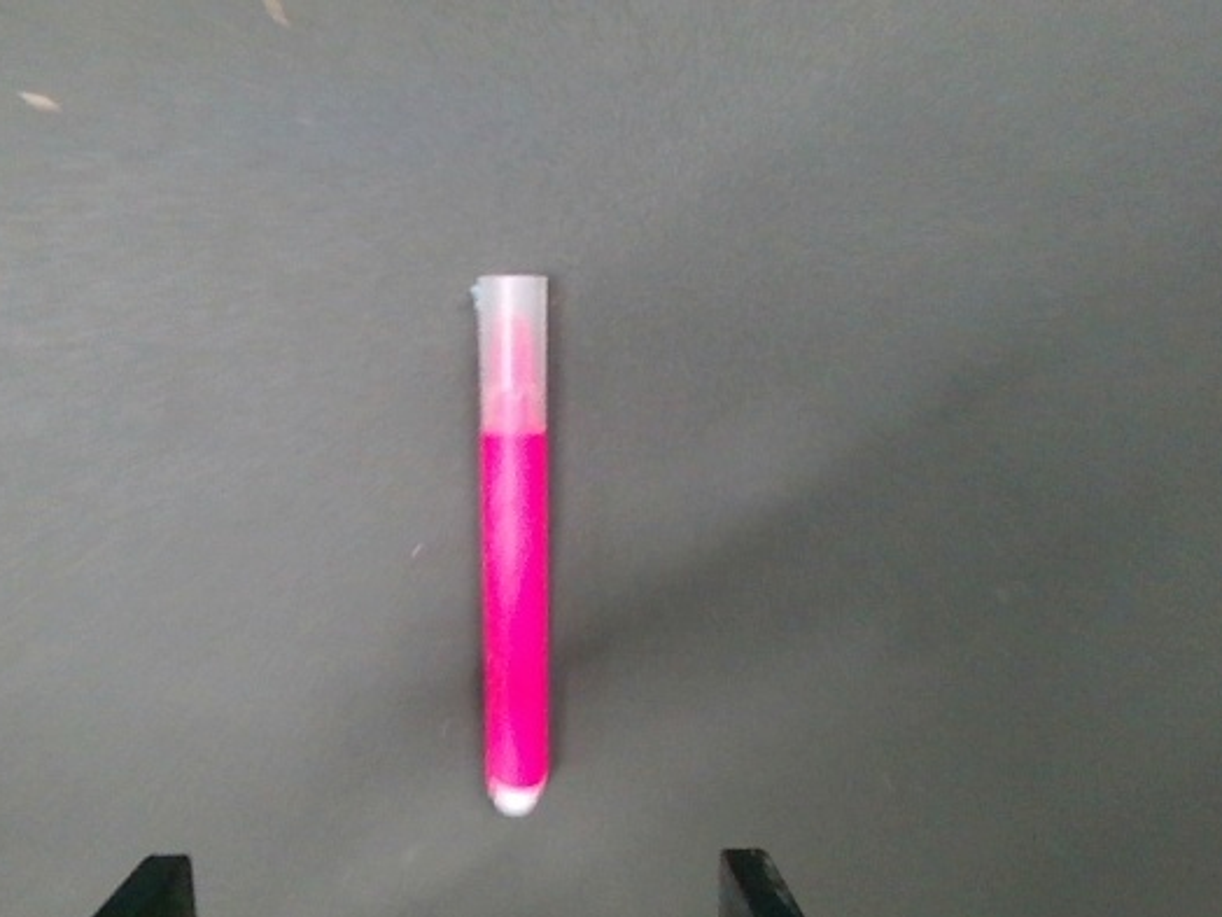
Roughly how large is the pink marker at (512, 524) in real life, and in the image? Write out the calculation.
Physical size: about 13.5 cm
Edges: (509, 276), (517, 815)
Size in the image = sqrt((517 - 509)^2 + (815 - 276)^2) = 539 px
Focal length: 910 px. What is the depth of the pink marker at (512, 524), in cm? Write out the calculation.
Depth = focal length * physical size / size in the image = 910 * 13.5 / 539 = 22.8 cm
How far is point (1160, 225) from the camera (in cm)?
21.7
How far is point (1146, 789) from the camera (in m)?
0.259
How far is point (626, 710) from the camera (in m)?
0.244
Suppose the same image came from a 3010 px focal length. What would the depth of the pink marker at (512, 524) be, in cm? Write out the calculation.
Depth = focal length * physical size / size in the image = 3010 * 13.5 / 539 = 75.4 cm
